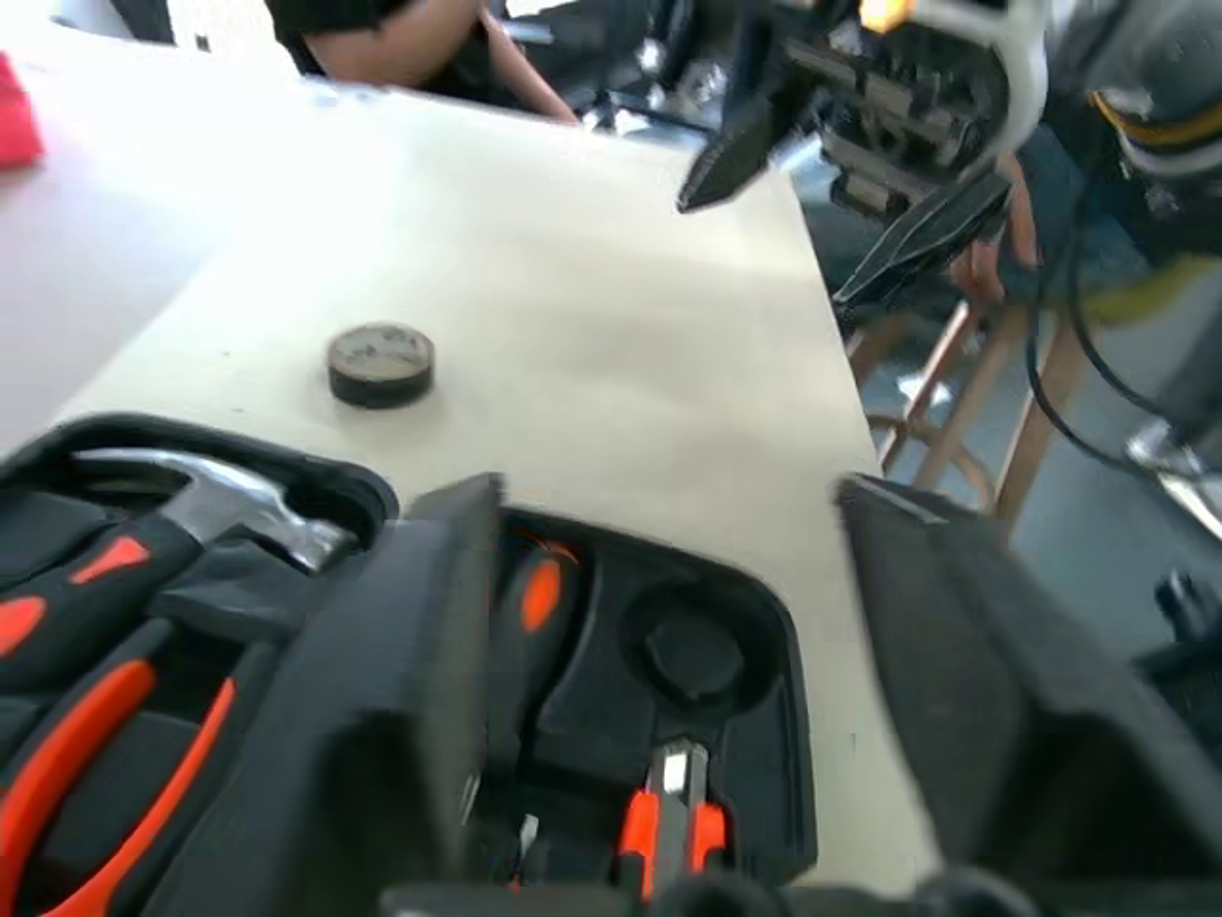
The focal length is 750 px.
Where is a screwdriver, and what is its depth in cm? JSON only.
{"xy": [676, 830], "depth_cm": 20.6}
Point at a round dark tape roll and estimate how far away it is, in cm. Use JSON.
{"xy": [379, 363], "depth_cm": 34.4}
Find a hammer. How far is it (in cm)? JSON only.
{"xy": [62, 616], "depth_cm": 21.3}
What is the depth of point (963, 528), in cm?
7.8
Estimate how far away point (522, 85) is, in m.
1.004
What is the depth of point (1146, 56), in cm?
28.6
